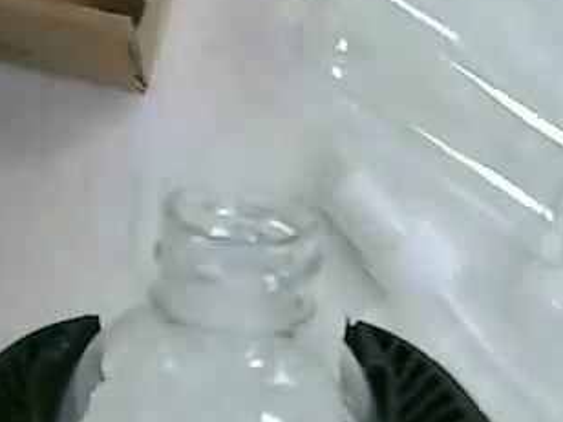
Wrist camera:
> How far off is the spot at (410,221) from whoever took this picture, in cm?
approx. 24.9 cm
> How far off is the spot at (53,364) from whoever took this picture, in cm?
approx. 11.5 cm
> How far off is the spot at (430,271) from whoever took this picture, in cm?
approx. 25.0 cm
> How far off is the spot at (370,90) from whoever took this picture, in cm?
approx. 25.4 cm
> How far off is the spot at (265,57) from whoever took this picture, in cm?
approx. 25.1 cm
